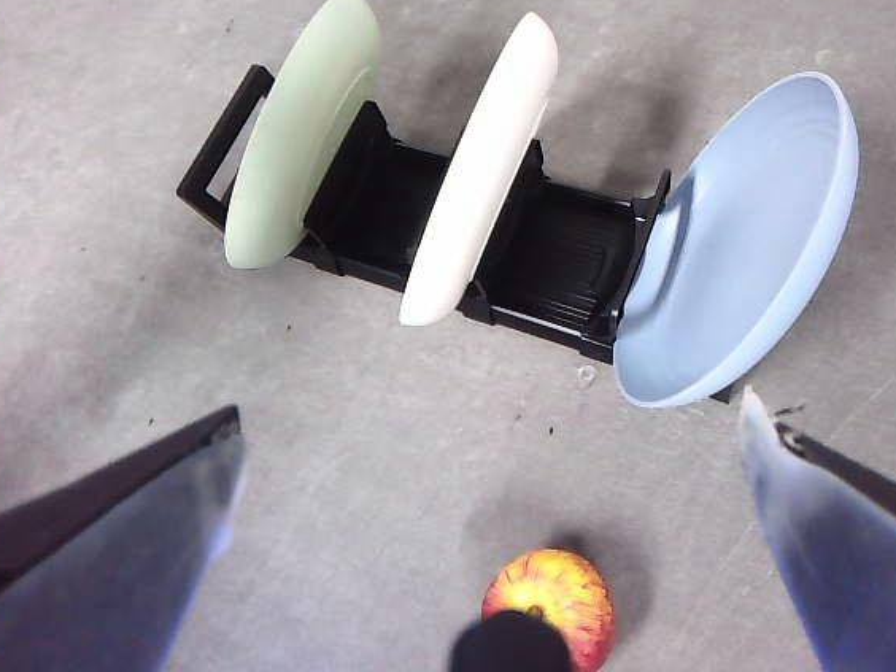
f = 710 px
> Is 8 centimeters more than the distance from the fingertips to the apple?
1: Yes
2: No
1
